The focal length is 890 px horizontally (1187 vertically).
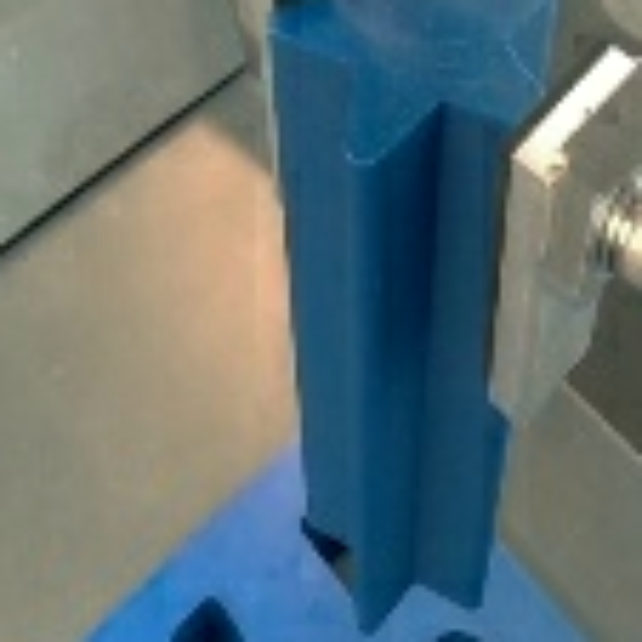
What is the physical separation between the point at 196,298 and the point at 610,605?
0.26 m

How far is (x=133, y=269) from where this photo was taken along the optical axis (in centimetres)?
52.5

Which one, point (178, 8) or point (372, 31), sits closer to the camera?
point (372, 31)

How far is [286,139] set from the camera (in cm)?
13.4

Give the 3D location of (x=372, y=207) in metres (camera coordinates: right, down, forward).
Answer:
(0.007, -0.011, 0.121)

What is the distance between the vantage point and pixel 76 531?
0.44m

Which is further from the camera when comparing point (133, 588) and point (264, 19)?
point (133, 588)

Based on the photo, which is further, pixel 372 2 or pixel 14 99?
pixel 14 99

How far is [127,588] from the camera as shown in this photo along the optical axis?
1.390ft

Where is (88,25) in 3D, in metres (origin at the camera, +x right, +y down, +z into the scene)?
(-0.135, -0.128, 0.542)

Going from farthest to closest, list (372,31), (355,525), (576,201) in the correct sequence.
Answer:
(355,525), (372,31), (576,201)

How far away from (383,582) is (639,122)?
93mm

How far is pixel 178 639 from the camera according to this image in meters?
0.36

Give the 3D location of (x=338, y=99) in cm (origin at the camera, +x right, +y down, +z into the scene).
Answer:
(0.3, -2.3, 12.7)

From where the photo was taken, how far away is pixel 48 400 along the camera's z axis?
1.576ft

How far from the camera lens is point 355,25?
13.1cm

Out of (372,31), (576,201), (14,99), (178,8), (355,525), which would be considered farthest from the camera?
(178,8)

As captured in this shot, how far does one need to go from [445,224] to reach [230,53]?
49.5cm

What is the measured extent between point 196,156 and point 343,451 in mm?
436

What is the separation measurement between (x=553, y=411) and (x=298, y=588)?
172 mm

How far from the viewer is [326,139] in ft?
0.43

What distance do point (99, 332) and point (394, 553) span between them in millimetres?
360

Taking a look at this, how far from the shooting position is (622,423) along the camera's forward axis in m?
0.45
